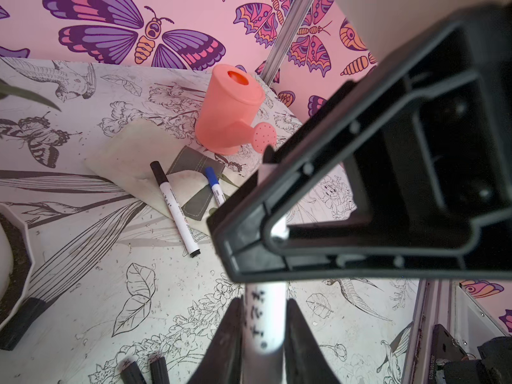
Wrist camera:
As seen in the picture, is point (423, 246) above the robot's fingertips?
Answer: Yep.
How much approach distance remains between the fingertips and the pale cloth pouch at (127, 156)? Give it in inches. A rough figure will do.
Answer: To be level with the pale cloth pouch at (127, 156), the gripper must still advance 9 inches.
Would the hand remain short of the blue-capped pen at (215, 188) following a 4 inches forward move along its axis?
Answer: yep
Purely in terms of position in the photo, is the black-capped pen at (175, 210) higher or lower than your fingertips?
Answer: The black-capped pen at (175, 210) is higher in the photo.
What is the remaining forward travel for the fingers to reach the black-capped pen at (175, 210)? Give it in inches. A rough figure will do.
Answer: Depth-wise, along the approach, the black-capped pen at (175, 210) lies in front of the fingers by 7 inches.
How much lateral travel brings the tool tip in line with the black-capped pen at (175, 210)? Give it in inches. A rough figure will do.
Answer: The left-right offset of the black-capped pen at (175, 210) with respect to the end effector is 4 inches to the left.
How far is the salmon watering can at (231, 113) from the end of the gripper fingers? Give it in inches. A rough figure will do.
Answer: The Euclidean distance from the gripper fingertips to the salmon watering can at (231, 113) is 12 inches.
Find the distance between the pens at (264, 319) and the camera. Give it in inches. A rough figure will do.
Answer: The camera's distance to the pens at (264, 319) comes out to 3 inches.
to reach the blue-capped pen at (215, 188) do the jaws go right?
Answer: nope
